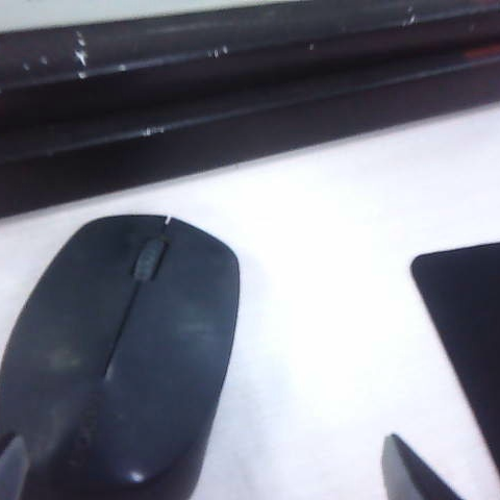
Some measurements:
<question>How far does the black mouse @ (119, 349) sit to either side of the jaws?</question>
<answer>In the left-right direction, the black mouse @ (119, 349) is displaced from the claw by 24 millimetres left.</answer>
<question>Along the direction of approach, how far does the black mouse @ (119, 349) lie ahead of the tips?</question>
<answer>Along the tool axis, the black mouse @ (119, 349) sits beyond the tool tip by 30 millimetres.</answer>
